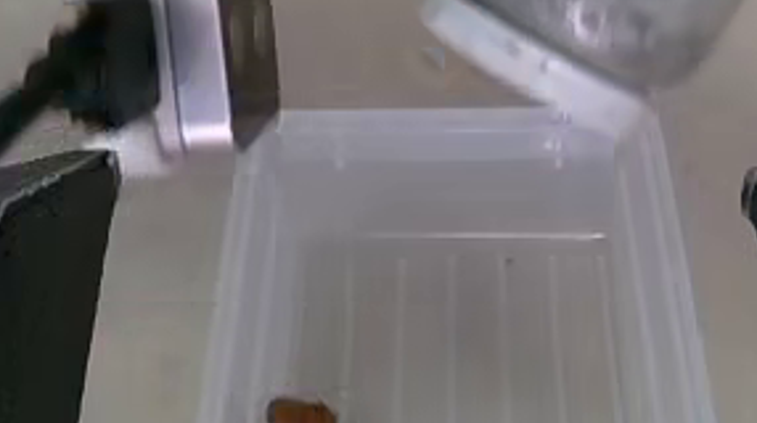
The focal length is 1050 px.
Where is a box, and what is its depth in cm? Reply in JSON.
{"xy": [461, 281], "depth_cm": 26.7}
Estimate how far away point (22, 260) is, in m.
0.077
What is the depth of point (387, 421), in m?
0.244
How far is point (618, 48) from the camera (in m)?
0.162
